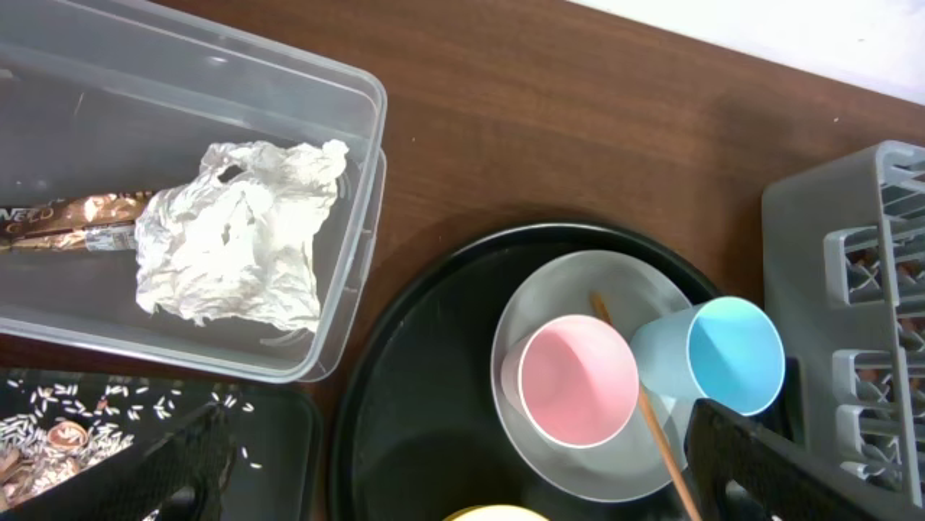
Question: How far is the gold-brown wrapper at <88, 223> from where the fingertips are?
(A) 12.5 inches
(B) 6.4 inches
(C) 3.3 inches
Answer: (A)

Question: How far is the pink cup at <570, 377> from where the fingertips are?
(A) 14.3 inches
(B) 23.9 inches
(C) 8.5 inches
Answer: (C)

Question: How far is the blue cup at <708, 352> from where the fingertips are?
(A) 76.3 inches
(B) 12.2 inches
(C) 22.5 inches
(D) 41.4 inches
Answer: (B)

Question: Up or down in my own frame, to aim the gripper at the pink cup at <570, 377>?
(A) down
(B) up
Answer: (A)

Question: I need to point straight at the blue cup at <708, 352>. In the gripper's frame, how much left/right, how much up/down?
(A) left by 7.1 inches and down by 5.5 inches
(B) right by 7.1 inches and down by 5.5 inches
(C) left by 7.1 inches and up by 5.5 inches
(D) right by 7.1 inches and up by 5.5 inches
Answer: (B)

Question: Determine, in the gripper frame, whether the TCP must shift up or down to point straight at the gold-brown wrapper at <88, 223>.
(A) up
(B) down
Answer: (B)

